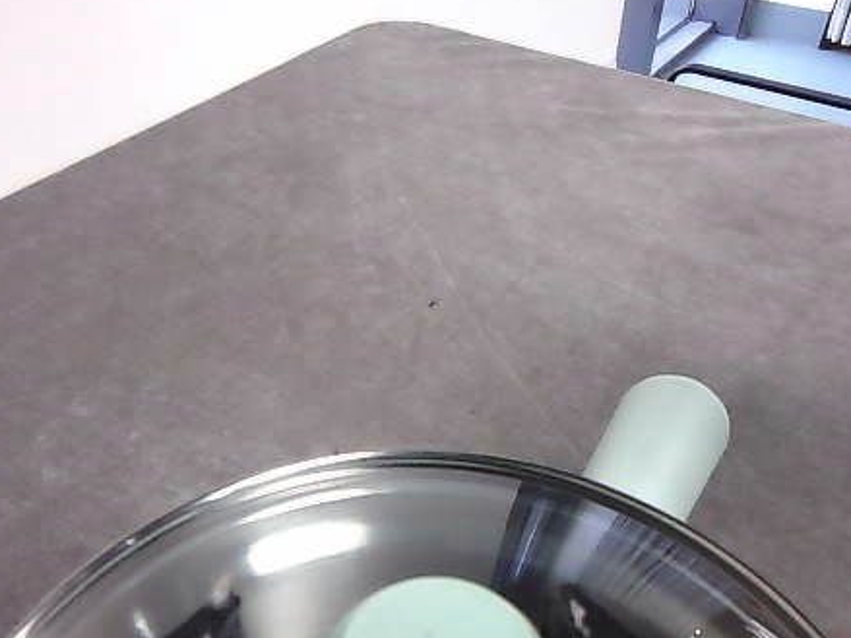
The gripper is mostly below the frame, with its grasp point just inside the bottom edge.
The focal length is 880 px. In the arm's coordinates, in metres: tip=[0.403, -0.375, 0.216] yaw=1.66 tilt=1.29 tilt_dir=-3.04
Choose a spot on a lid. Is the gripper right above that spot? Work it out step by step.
Lid: pixel (301, 540)
Spot straight below the gripper: (403, 617)
Offset right in the image ≈ -0.022 m
Offset up in the image ≈ 0.052 m
Image right, in the arm's axes = (cos(yaw), sin(yaw)) = (cos(1.66), sin(1.66)) = (-0.089, 0.996)
Image up, in the arm's axes = (-sin(yaw), cos(yaw)) = (-0.996, -0.089)
Move = offset right * image right + offset up * image up = -0.022 * (-0.089, 0.996) + 0.052 * (-0.996, -0.089) = (-0.050, -0.027) m
Goal = tip + move = (0.403, -0.375) + (-0.050, -0.027) = (0.353, -0.402) m
Length of the move = sqrt((-0.050)^2 + (-0.027)^2) = 0.057 m
Lined up (within 0.02 m)? 0.057 >= 0.02, so no
